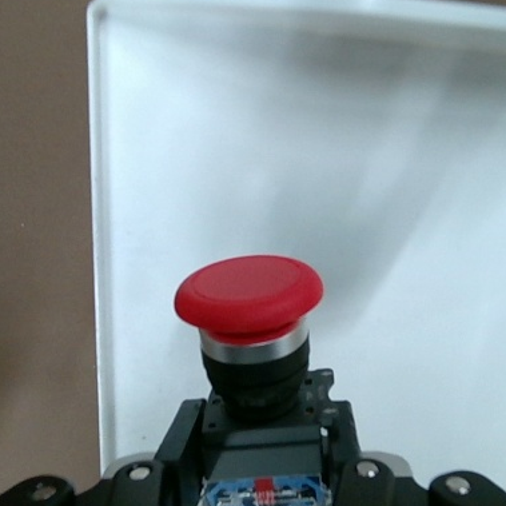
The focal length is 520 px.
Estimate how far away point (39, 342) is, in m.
0.358
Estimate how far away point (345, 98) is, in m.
0.196
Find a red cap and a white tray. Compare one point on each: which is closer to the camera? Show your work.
Red cap: at (247, 299), depth ≈ 13.0 cm
White tray: at (493, 176), depth ≈ 20.7 cm
Depths: 13.0 < 20.7
Closer to the camera: red cap
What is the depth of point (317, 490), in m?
0.140
